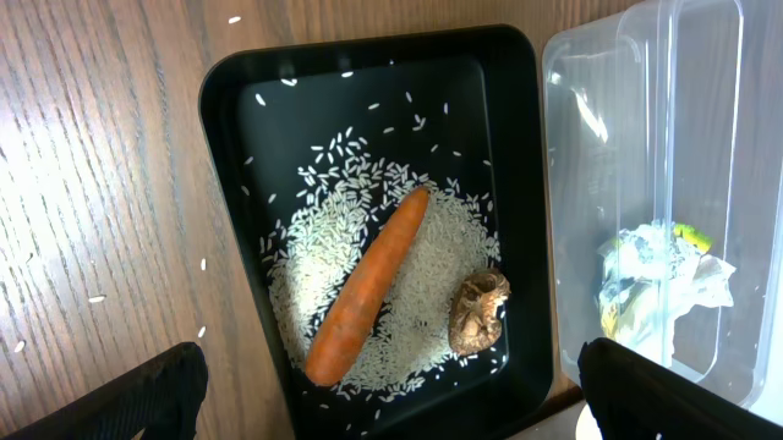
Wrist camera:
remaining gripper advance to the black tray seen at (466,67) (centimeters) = 20
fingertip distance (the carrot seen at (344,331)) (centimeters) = 14
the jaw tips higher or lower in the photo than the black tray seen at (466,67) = lower
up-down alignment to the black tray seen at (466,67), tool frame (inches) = 2 up
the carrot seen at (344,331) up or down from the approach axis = down
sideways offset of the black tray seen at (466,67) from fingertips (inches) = 2 to the right
